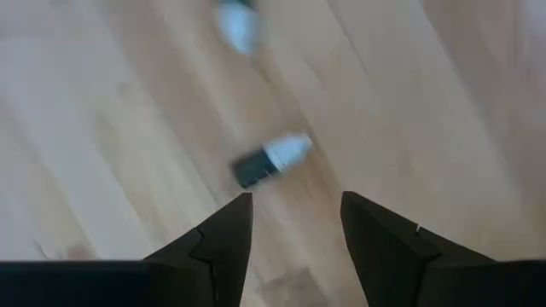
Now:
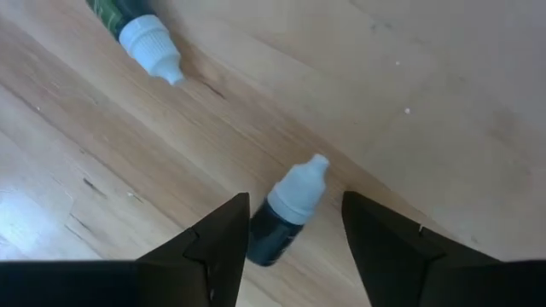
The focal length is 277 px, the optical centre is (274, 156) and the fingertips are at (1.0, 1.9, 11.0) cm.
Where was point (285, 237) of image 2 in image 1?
[264, 171]
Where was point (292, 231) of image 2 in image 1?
[270, 168]
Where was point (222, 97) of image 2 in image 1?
[266, 80]
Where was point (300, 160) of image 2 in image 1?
[293, 130]
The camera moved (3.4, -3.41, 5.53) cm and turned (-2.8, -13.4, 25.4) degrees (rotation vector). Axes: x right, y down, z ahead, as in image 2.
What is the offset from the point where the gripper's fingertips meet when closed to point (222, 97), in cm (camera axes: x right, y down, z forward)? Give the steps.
Match in image 1: (266, 80)
Lens distortion: small
Corrected for the turn = (266, 80) rotated by (2.8, 13.4, -25.4) degrees = (294, 62)
Parallax in x = 294 − 222 = 72 px
Pixels from centre = 294 − 274 = 20 px
Depth = (focal length × move right − pixels from centre × move ahead) / parallax = (277 × 3.4 − 20 × 5.53) / 72 = (941.8 − 110.6) / 72 = 831.2 / 72 = 11.5 cm
Right of the camera = (x − centre x) × depth / focal length = (222 − 274) × 11.5 / 277 = -2.2 cm
Down from the camera = (y − centre y) × depth / focal length = (97 − 156) × 11.5 / 277 = -2.4 cm
From the fingertips = (right, down, depth) − fingertips = (-2.2, -2.4, 11.5) − (1.0, 1.9, 11.0) = (-3.2, -4.3, 0.5) cm
Would closing now pinch that exact spot? no
